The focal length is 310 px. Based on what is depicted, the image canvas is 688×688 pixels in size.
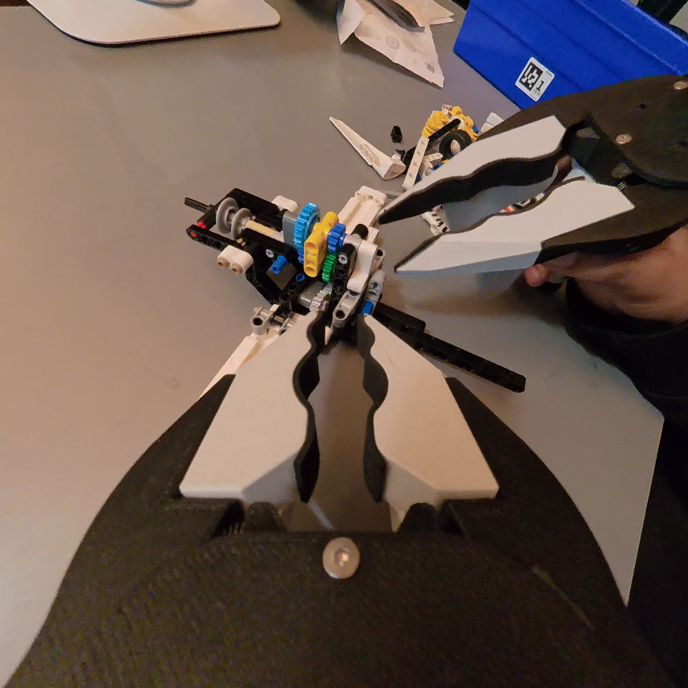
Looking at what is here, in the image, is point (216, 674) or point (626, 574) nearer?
point (216, 674)

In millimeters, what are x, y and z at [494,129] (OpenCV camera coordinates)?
(81, -115, 167)

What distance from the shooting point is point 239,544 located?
2.02 inches

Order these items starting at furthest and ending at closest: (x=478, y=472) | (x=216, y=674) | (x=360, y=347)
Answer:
(x=360, y=347) > (x=478, y=472) > (x=216, y=674)

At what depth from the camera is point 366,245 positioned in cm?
14.5

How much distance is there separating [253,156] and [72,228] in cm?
13.4

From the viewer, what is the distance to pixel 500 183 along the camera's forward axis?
17.0 cm

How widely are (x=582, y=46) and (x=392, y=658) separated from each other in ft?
1.82

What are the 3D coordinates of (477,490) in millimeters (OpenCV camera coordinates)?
(28, 30, 64)

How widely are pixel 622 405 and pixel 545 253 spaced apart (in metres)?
0.17

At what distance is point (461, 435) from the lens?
0.08 metres

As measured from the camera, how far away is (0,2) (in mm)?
247

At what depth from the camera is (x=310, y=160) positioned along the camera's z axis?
0.26 m

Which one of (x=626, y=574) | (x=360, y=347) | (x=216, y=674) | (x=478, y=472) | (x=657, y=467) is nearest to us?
(x=216, y=674)

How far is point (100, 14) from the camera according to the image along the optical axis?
0.27m

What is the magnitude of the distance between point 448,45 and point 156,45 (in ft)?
1.36

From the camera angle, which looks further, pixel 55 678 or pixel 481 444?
pixel 481 444

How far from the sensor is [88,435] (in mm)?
136

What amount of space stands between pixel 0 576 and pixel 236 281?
0.15m

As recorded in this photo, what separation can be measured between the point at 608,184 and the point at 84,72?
356 millimetres

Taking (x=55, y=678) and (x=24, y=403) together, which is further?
(x=24, y=403)

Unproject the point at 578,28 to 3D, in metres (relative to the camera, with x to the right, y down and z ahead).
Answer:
(0.262, -0.352, 0.346)

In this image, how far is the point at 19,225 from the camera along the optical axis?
0.557 feet
